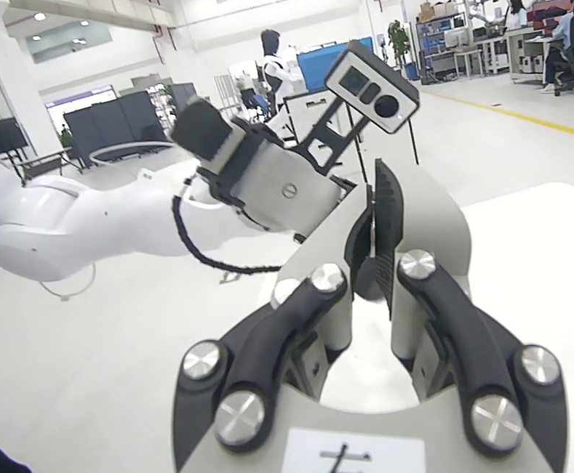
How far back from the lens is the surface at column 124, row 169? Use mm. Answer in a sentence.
From where the picture was taken, the surface at column 124, row 169 is about 6561 mm away.

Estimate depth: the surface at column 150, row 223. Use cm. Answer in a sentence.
The surface at column 150, row 223 lies at roughly 42.9 cm from the camera.

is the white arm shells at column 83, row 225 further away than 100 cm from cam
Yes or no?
no

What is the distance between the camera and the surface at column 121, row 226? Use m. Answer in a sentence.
The estimated depth of the surface at column 121, row 226 from the camera is 0.443 m.

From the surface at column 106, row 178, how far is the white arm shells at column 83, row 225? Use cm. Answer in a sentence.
The surface at column 106, row 178 and the white arm shells at column 83, row 225 are 650.9 cm apart.

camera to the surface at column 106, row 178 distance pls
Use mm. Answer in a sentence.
The depth of the surface at column 106, row 178 is 6247 mm.

